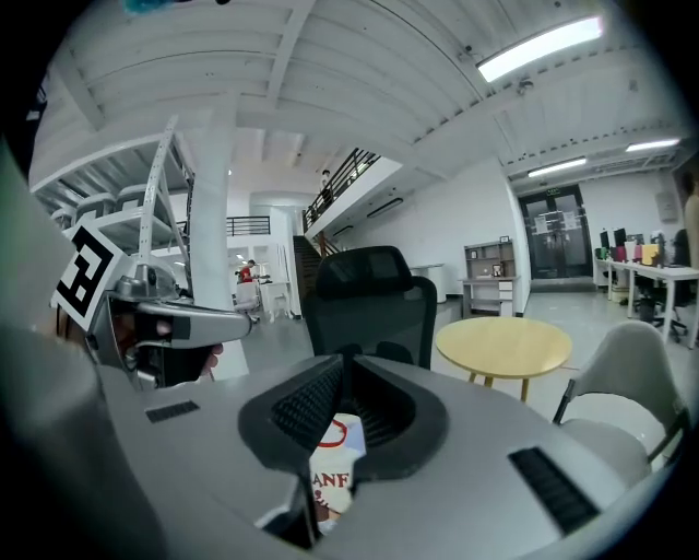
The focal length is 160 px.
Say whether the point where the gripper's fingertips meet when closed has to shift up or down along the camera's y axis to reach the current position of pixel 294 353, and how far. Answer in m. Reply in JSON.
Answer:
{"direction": "down", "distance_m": 0.746}

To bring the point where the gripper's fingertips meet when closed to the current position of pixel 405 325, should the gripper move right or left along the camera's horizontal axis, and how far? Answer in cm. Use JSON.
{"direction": "right", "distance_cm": 20.7}

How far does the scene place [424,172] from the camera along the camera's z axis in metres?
2.716

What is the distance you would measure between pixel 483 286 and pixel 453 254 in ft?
2.685

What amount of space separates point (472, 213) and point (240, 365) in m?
3.785

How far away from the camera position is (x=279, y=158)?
5.332 meters

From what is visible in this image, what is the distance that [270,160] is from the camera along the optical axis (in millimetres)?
5330

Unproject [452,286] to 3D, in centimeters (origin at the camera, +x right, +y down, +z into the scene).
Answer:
(205.1, 18.3, 296.6)

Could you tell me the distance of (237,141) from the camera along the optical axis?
386.3 cm

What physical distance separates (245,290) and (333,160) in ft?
19.412

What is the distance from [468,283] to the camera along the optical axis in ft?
8.156

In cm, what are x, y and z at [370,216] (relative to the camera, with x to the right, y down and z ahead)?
(55.1, -157.9, 411.4)

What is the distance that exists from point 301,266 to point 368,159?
263.1 centimetres

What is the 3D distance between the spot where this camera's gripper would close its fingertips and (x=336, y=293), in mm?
504

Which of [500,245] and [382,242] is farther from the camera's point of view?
[382,242]

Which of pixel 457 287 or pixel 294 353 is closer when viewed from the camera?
pixel 294 353

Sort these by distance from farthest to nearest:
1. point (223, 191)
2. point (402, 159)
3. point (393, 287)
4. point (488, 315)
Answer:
point (488, 315)
point (402, 159)
point (223, 191)
point (393, 287)

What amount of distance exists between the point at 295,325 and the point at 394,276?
2435mm

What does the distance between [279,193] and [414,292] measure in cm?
720.6

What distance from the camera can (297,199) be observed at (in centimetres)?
660.6

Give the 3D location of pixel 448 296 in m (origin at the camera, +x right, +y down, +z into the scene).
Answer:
(2.042, 0.416, 3.101)

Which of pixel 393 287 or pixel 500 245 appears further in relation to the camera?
pixel 500 245

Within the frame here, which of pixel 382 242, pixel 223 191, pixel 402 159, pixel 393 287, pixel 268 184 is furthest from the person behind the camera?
pixel 268 184

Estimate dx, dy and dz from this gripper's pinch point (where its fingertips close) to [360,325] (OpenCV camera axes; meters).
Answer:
(0.049, 0.127, 0.488)

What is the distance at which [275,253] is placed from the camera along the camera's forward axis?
404.0 centimetres

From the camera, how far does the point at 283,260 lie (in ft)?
11.143

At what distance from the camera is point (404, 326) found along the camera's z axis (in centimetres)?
55.9
